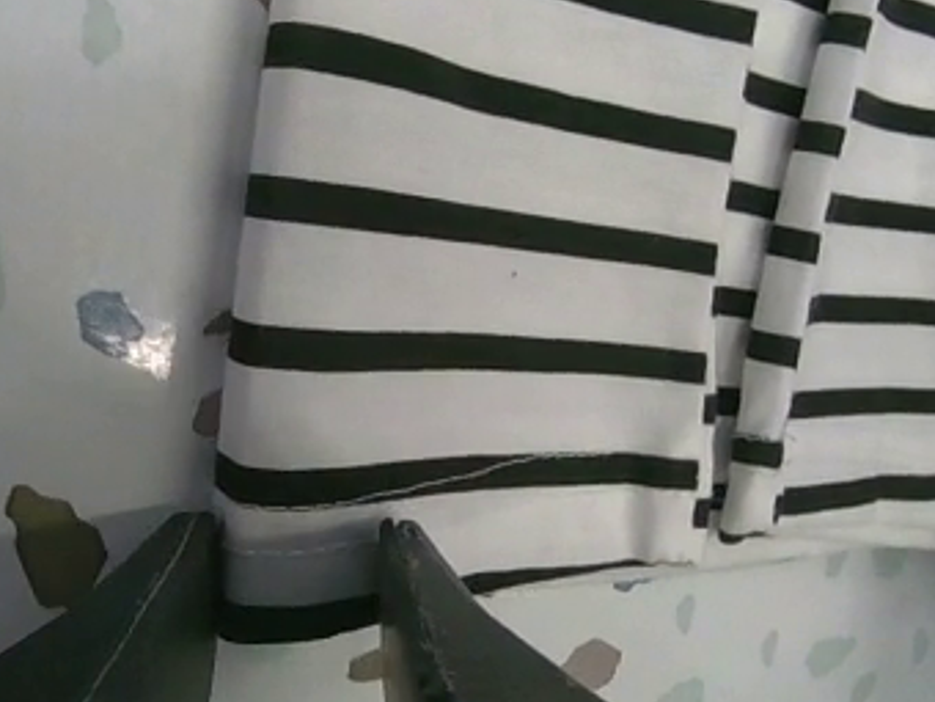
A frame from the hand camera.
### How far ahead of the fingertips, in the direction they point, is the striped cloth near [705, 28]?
0.069 m

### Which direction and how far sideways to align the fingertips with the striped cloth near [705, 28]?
0.064 m right

